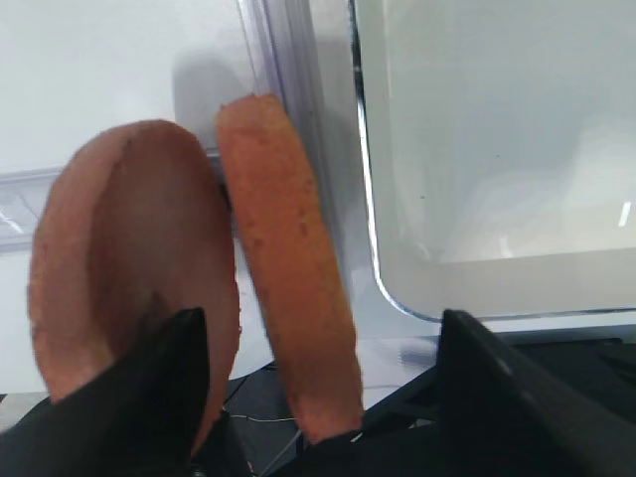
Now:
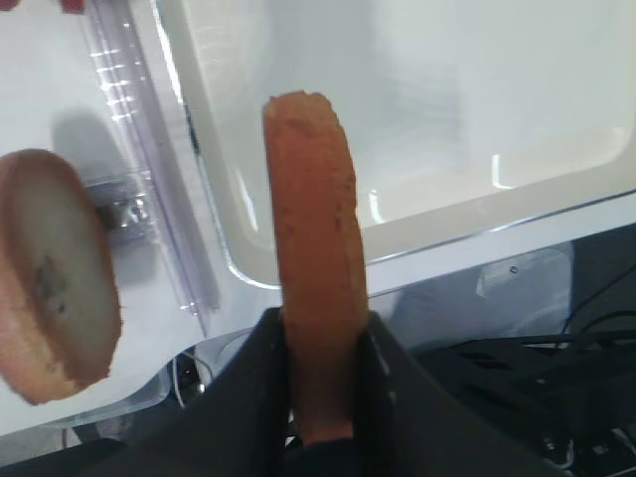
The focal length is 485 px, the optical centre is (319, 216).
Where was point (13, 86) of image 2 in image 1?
[125, 13]
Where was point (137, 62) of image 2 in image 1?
out of view
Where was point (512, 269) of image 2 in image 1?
out of view
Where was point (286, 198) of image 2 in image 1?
moved
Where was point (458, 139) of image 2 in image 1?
out of view
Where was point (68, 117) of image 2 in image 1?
[193, 61]
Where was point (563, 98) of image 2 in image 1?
out of view
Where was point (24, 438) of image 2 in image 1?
hidden
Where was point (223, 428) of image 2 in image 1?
on the gripper
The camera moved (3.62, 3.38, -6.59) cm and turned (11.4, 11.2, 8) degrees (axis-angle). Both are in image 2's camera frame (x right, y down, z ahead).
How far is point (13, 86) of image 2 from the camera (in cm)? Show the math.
Match in image 1: (125, 13)
Lens distortion: small
Without the rotation = (125, 13) rotated by (-11.4, -11.2, -8) degrees = (-2, 140)
Disparity in y = 140 − 86 = 54 px
Pixels from centre = 140 − 216 = -76 px
Depth = (focal length × move down − pixels from centre × move ahead) / disparity = (485 × 3.38 − (-76) × (-6.59)) / 54 = (1639.3 − 500.84) / 54 = 1138.46 / 54 = 21.1 cm
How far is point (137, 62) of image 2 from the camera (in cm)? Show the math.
Match in image 1: out of view, so can't triangulate
Depth by eye ≈ 21.8 cm
